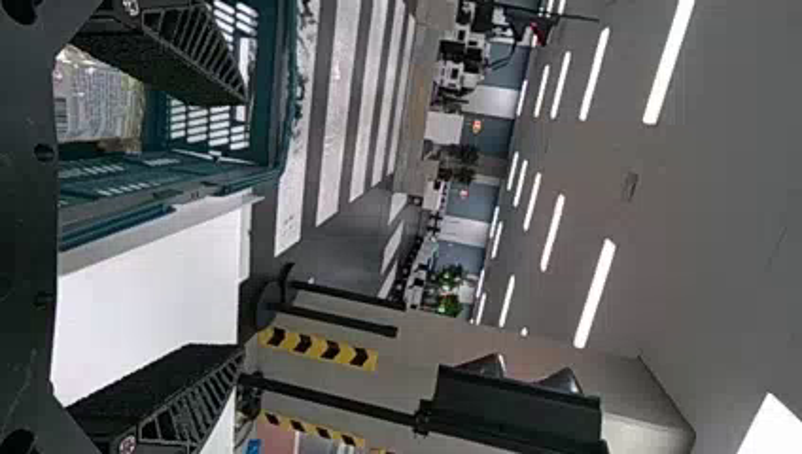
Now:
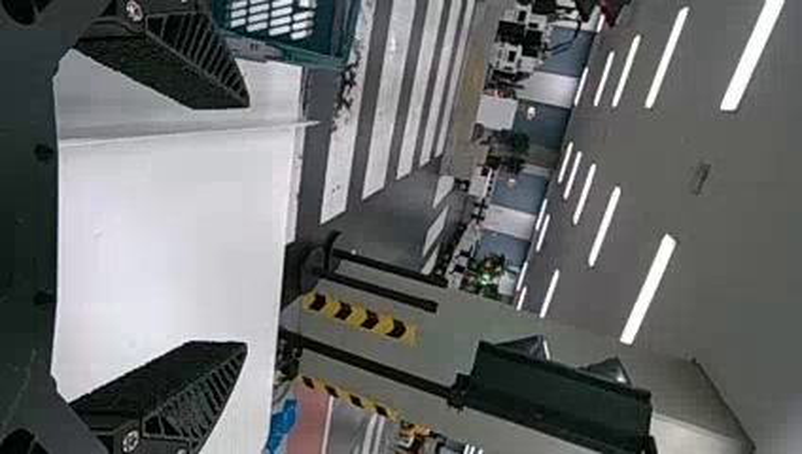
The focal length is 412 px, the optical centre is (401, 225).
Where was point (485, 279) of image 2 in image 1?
[444, 290]
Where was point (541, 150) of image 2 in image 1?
[490, 160]
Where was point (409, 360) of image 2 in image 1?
[372, 388]
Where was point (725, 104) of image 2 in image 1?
[646, 118]
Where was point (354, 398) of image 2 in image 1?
[321, 430]
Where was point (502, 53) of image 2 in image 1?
[445, 71]
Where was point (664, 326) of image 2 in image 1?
[612, 326]
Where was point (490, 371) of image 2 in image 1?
[452, 394]
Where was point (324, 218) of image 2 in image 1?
[278, 250]
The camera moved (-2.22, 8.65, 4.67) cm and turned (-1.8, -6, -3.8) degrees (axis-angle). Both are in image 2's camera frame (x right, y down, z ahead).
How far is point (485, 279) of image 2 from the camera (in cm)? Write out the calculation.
In image 1: (444, 290)
Lens distortion: small
With the camera's turn undone = (444, 290) rotated by (1.8, 6, 3.8) degrees = (484, 282)
Parallax in y = 282 - 279 = 3 px, too small to triangulate
Depth by eye ≈ 1190.2 cm
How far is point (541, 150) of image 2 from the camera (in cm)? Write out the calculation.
In image 1: (490, 160)
Lens distortion: small
With the camera's turn undone = (490, 160) rotated by (1.8, 6, 3.8) degrees = (542, 152)
Parallax in y = 152 - 150 = 2 px, too small to triangulate
Depth by eye ≈ 1507.2 cm
